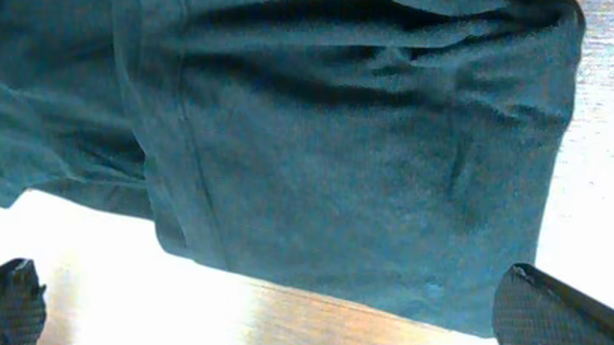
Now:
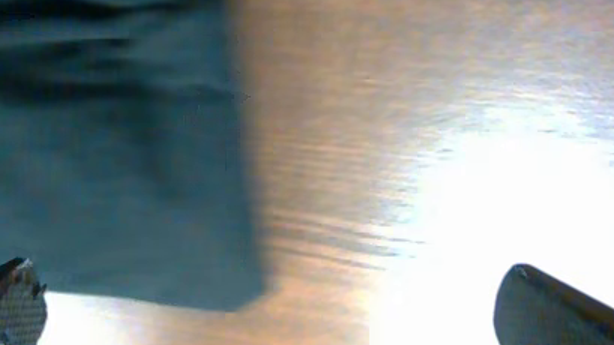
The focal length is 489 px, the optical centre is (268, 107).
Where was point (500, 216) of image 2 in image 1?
[580, 185]
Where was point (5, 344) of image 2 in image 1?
on the gripper
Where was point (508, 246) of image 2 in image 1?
[591, 218]
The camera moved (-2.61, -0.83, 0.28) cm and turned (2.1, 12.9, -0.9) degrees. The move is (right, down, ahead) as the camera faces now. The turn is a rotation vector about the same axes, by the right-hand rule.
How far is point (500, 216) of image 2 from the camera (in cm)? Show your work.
In image 1: (580, 185)
Lens distortion: small
With the camera's turn undone = (580, 185) rotated by (-2.1, -12.9, 0.9) degrees = (443, 198)
Shift in x = 443 − 500 = -57 px
Pixels from centre = 443 − 268 = 175 px
Depth = (focal length × move right − pixels from centre × move ahead) ÷ shift = (489 × (-2.61) − 175 × 0.28) ÷ (-57) = (-1276.29 − 49) ÷ (-57) = -1325.29 ÷ (-57) = 23.3 cm
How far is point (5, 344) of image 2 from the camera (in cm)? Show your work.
In image 1: it moves with the camera, so can't triangulate
Depth ≈ 8.2 cm
